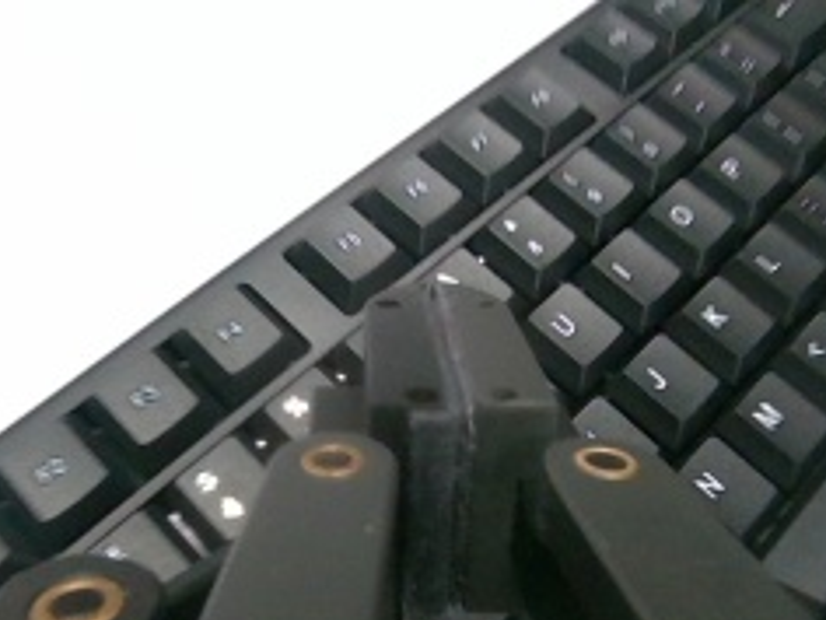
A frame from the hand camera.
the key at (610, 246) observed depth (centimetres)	15
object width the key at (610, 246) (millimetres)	14
